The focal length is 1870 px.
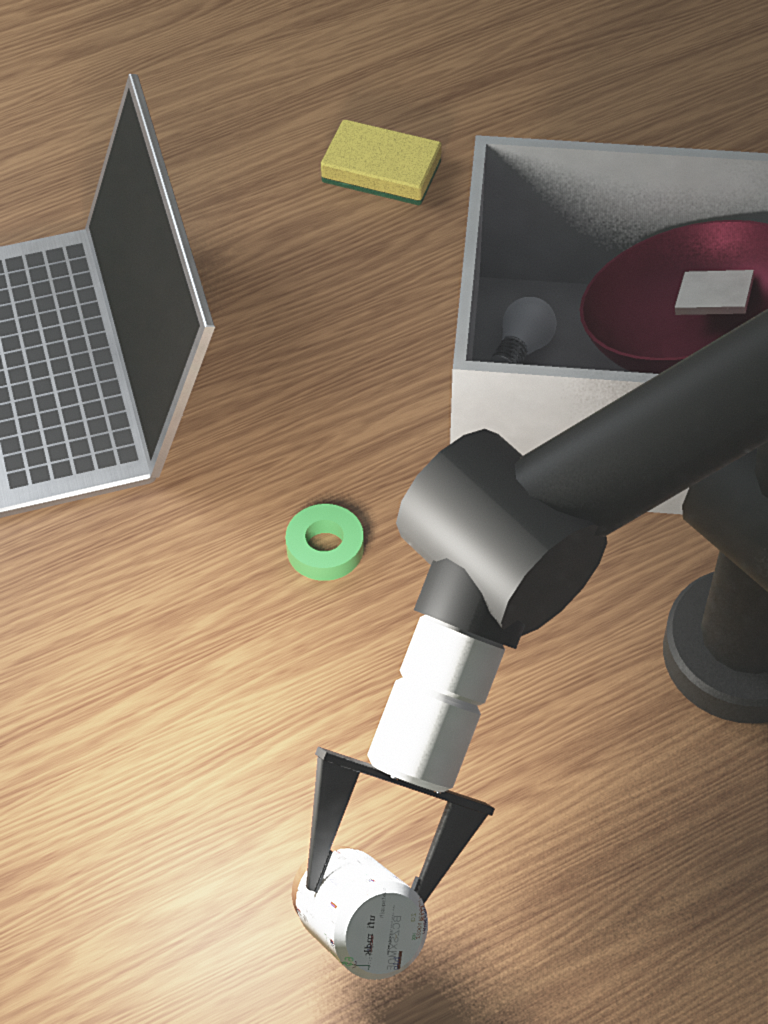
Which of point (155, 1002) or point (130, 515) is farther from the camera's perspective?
point (130, 515)

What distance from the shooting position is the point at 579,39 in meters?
1.919

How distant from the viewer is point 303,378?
65.48 inches

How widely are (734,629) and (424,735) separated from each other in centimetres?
30.1

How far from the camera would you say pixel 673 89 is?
1875 mm

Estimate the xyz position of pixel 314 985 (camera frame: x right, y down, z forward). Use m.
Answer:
(-0.050, 0.340, 1.339)

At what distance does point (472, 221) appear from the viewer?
5.048ft

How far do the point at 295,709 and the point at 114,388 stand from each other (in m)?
0.357

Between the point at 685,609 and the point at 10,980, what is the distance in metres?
0.586

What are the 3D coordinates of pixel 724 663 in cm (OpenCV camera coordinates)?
(26.4, 11.7, 144.7)

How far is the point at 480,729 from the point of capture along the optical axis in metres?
1.457

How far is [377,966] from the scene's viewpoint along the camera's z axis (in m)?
1.213

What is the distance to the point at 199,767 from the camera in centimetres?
144.0

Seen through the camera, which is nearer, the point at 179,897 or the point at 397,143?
the point at 179,897

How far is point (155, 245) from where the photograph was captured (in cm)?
156.4

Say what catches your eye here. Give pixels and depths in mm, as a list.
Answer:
- laptop (100, 334): 1678 mm
- tile (714, 292): 1592 mm

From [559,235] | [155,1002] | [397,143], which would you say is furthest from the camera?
[397,143]

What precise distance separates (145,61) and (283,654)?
0.723 m
